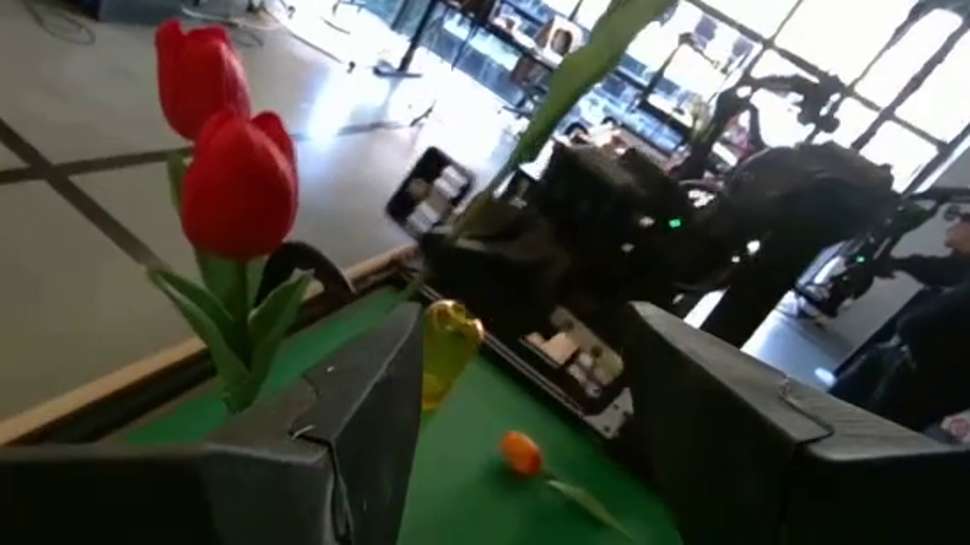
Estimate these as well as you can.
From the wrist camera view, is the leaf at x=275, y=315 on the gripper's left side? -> yep
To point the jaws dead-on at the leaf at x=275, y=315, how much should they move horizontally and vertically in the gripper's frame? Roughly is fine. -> 87 mm left / 51 mm down
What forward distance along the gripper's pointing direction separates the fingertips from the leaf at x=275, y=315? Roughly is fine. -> about 101 mm
